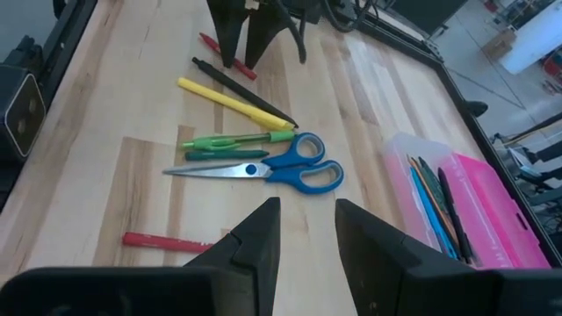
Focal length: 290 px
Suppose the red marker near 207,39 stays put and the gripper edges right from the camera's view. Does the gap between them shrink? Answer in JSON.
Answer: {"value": "no"}
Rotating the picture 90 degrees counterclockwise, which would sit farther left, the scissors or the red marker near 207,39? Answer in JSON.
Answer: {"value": "the red marker"}
